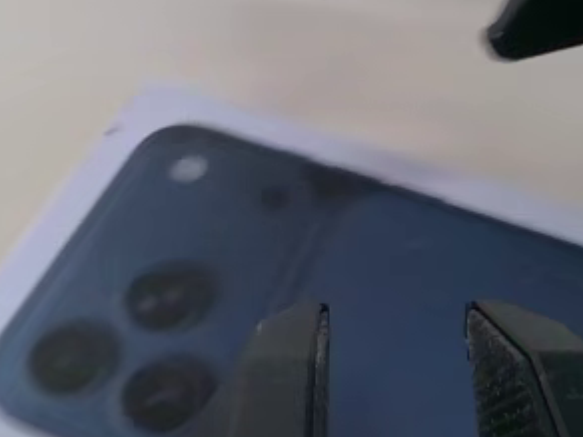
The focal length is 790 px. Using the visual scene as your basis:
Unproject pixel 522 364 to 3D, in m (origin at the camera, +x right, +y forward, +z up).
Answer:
(0.023, 0.077, -0.014)

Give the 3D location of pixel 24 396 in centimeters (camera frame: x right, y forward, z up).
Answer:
(-5.4, 16.2, -3.7)

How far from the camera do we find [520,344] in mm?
79

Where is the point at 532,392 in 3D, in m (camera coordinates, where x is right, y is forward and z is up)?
(0.023, 0.072, -0.016)

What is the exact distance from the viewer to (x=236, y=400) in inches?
2.88

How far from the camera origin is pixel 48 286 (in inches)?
7.06

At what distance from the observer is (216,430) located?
7.1cm

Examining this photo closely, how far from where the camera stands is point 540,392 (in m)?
0.07

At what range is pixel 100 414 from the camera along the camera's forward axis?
0.16 meters

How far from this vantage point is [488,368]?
3.56 inches

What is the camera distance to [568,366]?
7.5 centimetres

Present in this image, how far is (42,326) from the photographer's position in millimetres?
173
